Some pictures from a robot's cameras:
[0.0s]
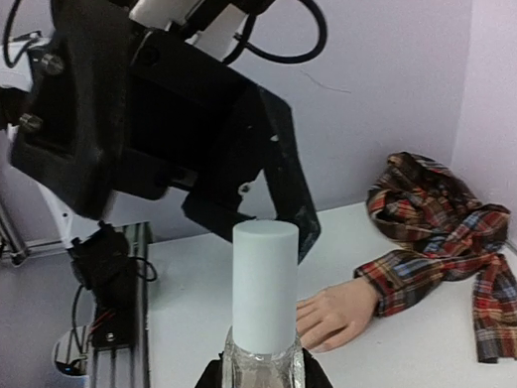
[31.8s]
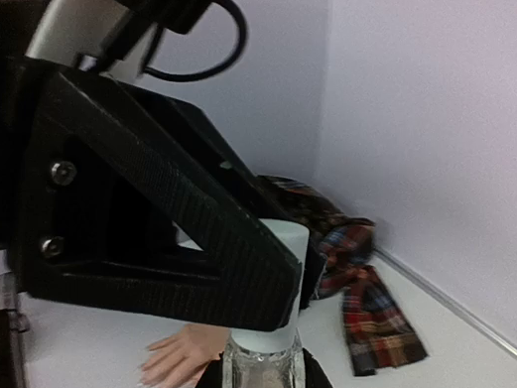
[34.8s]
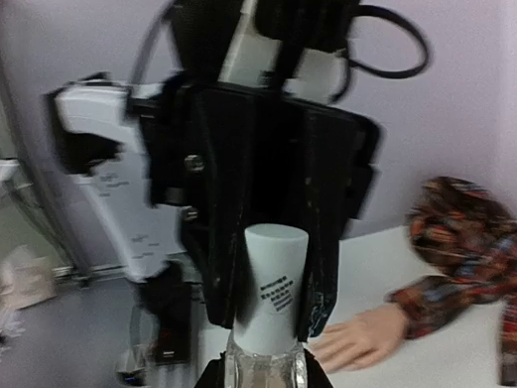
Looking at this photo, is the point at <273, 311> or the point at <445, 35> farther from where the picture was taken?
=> point at <445, 35>
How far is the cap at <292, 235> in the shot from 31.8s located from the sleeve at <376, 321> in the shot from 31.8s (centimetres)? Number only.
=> 54.3
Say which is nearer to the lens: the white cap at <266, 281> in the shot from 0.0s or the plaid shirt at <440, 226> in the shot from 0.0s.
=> white cap
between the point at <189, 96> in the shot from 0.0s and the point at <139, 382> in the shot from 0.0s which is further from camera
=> point at <139, 382> in the shot from 0.0s
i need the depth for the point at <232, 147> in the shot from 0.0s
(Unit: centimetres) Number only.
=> 14.1
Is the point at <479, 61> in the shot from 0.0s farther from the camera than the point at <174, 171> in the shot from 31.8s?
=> yep
